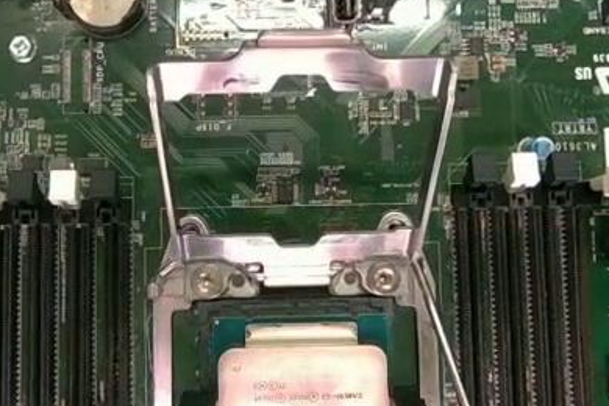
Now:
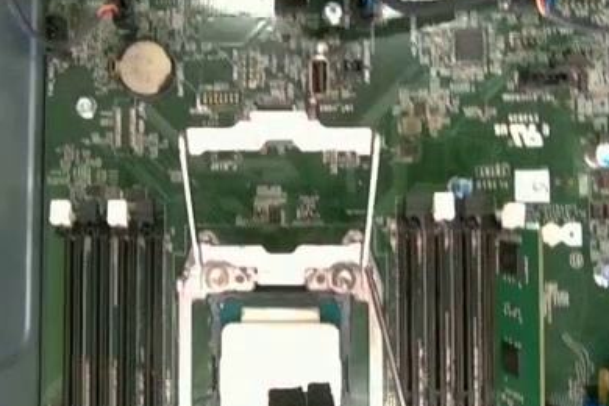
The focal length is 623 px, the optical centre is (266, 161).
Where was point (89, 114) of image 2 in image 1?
[27, 58]
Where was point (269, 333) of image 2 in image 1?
[286, 358]
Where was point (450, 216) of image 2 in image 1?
[533, 183]
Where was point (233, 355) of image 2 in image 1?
[235, 391]
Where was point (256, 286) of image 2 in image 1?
[262, 290]
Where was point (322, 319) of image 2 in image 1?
[361, 337]
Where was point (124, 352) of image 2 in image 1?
[75, 387]
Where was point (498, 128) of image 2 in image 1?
[580, 72]
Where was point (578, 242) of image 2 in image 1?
out of view
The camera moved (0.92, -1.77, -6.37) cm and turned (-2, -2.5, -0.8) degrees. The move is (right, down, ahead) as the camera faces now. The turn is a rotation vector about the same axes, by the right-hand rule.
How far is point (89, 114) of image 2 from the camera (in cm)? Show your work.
Same point in image 1: (27, 58)
Lens distortion: small
Corrected for the turn = (27, 58) rotated by (2, 2.5, 0.8) degrees = (58, 34)
Disparity in y = 34 - 114 = -80 px
Pixels from centre = 34 - 161 = -127 px
Depth = (focal length × move down - pixels from centre × move ahead) / disparity = (623 × (-1.77) - (-127) × (-6.37)) / (-80) = (-1102.71 - 808.99) / (-80) = -1911.7 / (-80) = 23.9 cm
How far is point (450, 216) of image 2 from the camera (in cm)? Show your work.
Same point in image 1: (533, 183)
Lens distortion: small
Corrected for the turn = (533, 183) rotated by (2, 2.5, 0.8) degrees = (565, 165)
Disparity in x = 565 - 450 = 115 px
Pixels from centre = 565 - 266 = 299 px
Depth = (focal length × move right - pixels from centre × move ahead) / disparity = (623 × 0.92 - 299 × (-6.37)) / 115 = (573.16 - (-1904.63)) / 115 = 2477.79 / 115 = 21.5 cm
